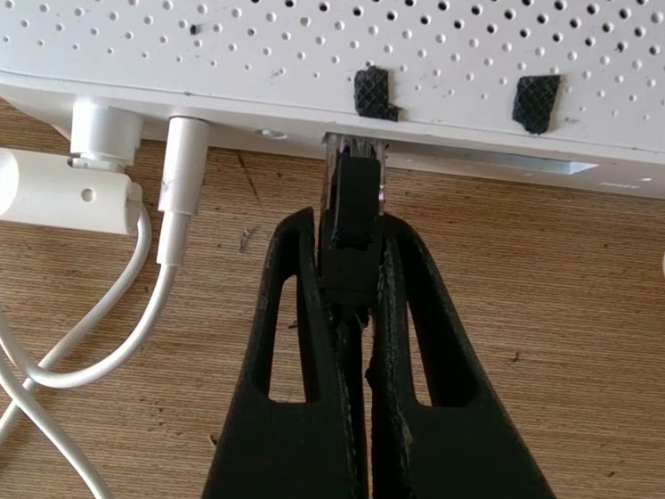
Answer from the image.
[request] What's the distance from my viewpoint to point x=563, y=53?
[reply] 12.9 centimeters from the camera.
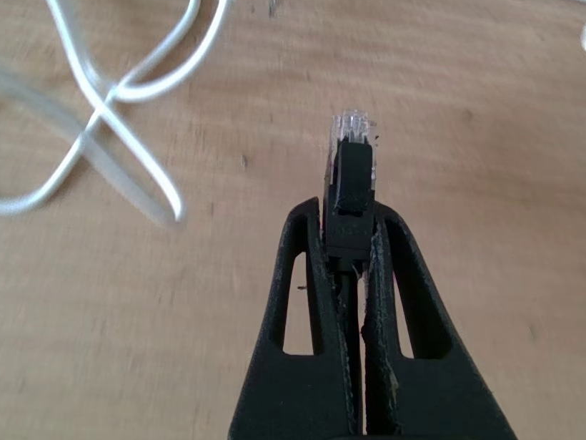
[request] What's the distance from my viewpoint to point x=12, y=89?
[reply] 16.2 centimeters from the camera.
